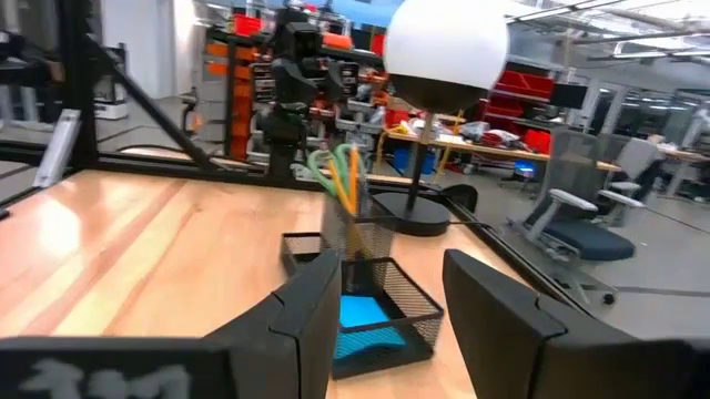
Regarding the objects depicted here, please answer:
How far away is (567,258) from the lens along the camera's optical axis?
80.95 inches

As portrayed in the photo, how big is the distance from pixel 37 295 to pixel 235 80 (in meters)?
2.418

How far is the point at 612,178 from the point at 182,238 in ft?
10.328

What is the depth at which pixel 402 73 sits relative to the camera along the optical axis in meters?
0.552

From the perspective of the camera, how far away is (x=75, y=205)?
20.35 inches

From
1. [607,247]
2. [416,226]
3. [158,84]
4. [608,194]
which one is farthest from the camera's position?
[158,84]

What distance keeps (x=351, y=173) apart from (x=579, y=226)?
220.2 cm

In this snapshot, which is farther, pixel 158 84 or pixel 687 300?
pixel 158 84

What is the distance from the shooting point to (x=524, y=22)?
4.793 m

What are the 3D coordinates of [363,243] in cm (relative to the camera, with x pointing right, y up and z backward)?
(0.8, -4.6, -39.2)

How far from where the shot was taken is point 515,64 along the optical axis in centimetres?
458.6

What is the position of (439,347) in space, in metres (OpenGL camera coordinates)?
(0.083, -0.146, -0.354)

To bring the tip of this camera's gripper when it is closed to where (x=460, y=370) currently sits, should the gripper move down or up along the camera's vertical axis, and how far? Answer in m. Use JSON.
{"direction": "down", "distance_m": 0.138}

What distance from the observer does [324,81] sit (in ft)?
1.902

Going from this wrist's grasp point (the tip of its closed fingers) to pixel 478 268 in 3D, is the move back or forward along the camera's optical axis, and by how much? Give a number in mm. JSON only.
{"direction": "back", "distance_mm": 21}

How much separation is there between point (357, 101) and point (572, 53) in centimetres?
418.5

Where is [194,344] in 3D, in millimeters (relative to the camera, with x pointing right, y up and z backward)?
(-16, -14, -35)

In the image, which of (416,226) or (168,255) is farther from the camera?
(416,226)

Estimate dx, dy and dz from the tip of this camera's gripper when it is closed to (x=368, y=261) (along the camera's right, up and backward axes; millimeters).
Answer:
(3, -47, -283)

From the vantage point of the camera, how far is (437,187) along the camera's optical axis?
2.718 ft

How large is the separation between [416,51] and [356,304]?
0.378m

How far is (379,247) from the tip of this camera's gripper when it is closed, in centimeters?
29.3

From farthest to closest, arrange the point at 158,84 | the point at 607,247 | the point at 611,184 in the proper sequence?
the point at 158,84 > the point at 611,184 > the point at 607,247

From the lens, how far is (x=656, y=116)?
15.890ft

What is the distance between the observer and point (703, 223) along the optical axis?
431.4cm

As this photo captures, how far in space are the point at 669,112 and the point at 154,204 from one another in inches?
249.15

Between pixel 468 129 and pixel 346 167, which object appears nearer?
pixel 346 167
